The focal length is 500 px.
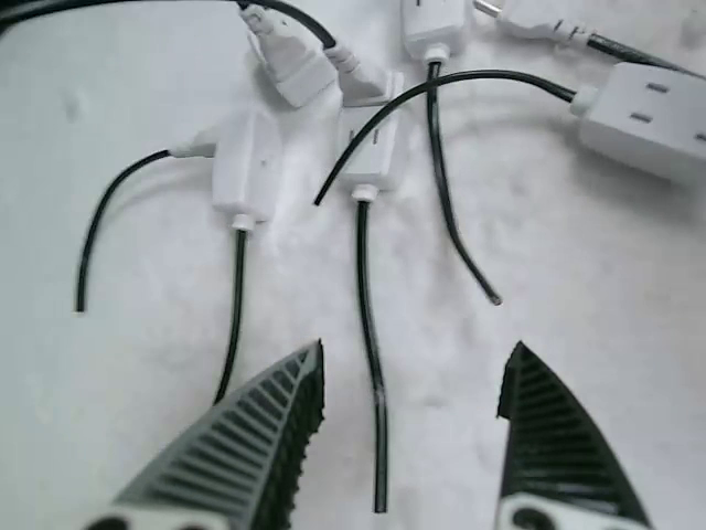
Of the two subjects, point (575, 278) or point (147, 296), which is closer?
point (575, 278)

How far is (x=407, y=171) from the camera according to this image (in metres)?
0.212

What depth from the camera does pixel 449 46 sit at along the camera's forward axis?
0.694ft

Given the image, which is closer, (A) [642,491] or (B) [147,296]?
(A) [642,491]

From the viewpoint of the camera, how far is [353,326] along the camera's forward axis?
8.33 inches

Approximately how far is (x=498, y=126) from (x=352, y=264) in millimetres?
81

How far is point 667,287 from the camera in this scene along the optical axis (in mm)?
174

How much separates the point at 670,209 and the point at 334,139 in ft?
0.439

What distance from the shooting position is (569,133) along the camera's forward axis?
0.191m

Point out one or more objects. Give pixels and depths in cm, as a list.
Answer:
- white plug [370,149]: 20.3 cm

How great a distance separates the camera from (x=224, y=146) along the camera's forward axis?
222mm

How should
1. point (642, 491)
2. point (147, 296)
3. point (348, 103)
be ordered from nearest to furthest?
point (642, 491) < point (348, 103) < point (147, 296)

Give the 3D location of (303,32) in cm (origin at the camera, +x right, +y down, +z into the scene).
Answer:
(-1.7, -9.8, 21.7)

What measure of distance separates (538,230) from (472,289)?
33mm

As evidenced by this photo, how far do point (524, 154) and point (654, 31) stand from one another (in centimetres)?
6.3

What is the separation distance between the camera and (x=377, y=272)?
0.211 m

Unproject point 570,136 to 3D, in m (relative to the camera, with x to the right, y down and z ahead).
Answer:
(0.086, -0.047, 0.191)

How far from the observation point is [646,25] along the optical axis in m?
0.186
